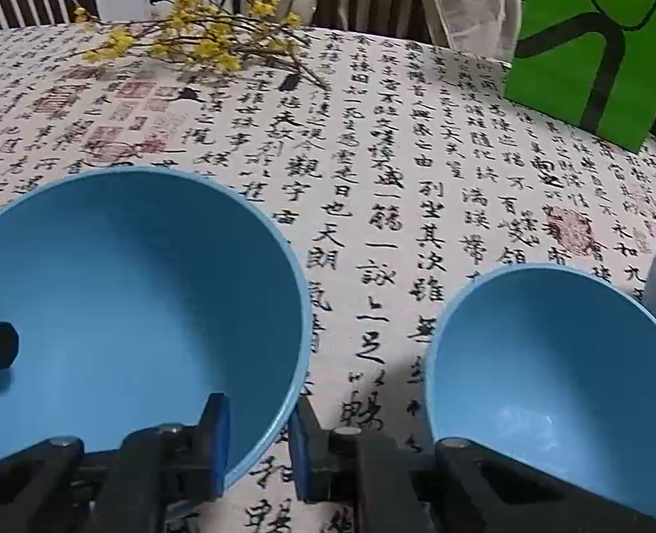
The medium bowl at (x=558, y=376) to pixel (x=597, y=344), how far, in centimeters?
2.9
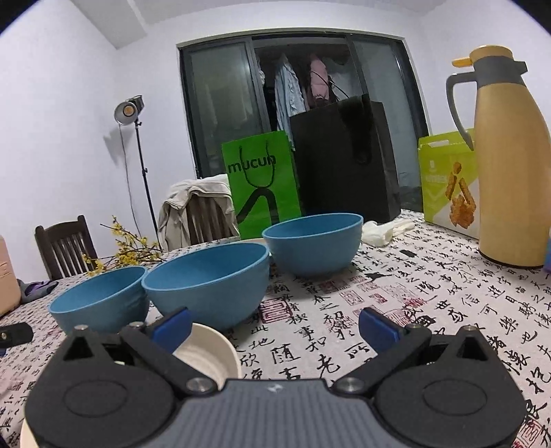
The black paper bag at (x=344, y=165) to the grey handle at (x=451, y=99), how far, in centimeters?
35.5
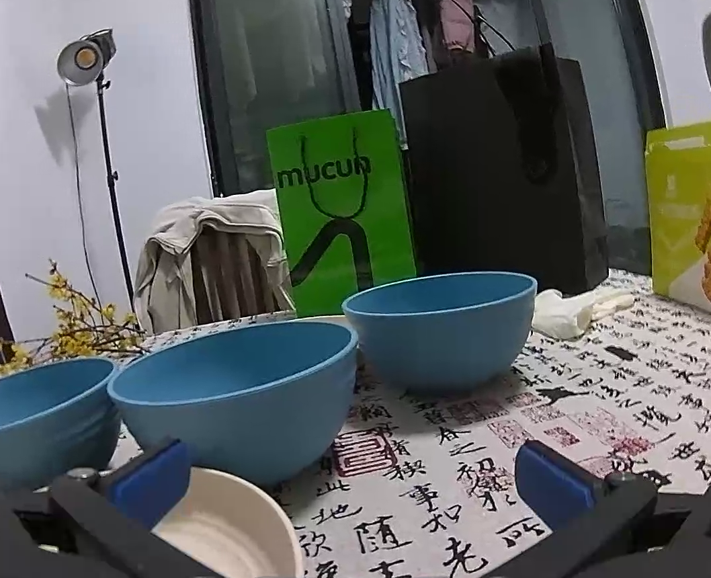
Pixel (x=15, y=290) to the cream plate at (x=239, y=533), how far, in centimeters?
155.5
